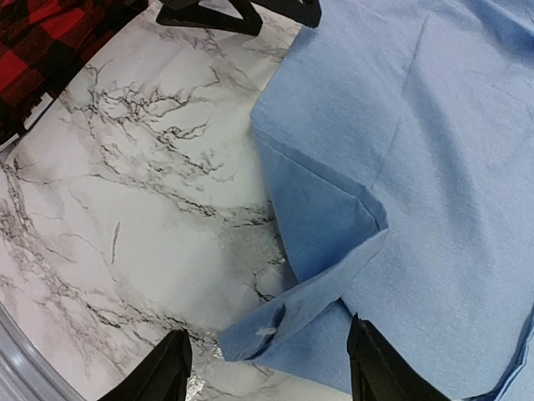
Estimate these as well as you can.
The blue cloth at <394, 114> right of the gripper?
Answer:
yes
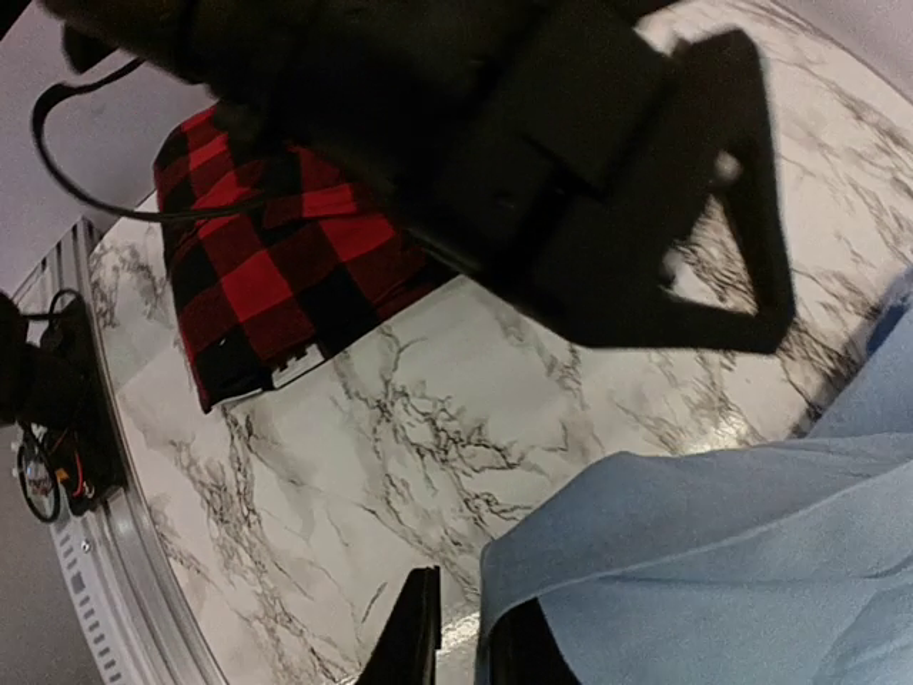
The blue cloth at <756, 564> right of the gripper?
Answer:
yes
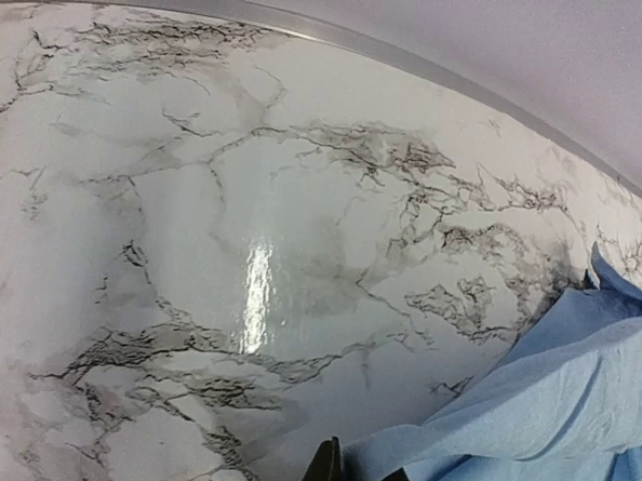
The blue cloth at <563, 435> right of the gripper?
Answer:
yes
